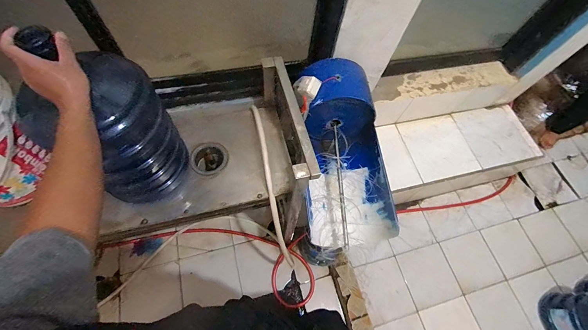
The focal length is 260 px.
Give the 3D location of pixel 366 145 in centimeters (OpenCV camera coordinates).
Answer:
(27.2, -7.5, 99.3)

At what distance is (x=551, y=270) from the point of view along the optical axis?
1565 mm

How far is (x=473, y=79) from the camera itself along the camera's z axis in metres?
1.450

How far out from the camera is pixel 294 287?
1392 mm

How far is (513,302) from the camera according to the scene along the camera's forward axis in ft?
4.895

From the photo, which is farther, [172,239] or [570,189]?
[570,189]

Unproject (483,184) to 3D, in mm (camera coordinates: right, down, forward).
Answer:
(1259, 129, 1751)

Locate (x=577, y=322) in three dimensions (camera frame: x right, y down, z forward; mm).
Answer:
(1439, 802, 1336)

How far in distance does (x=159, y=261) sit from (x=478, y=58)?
2097mm

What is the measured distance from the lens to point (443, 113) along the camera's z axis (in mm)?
1630

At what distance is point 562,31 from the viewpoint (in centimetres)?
127.5

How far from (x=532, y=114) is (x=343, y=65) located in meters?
1.832

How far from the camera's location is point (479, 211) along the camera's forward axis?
167.9 cm

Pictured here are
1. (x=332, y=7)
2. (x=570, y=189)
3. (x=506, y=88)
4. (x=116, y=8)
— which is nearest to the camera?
(x=116, y=8)

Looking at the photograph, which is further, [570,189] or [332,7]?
[570,189]

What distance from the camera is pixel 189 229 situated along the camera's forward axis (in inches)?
57.02

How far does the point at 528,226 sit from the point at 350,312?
131.0 cm

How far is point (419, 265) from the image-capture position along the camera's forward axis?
1.496 m

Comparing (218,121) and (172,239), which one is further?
(172,239)

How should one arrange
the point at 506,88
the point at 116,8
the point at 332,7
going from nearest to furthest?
the point at 116,8 < the point at 332,7 < the point at 506,88

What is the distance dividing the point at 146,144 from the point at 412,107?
4.709 feet

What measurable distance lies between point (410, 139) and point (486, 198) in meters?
0.707

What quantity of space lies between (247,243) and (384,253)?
0.772 m
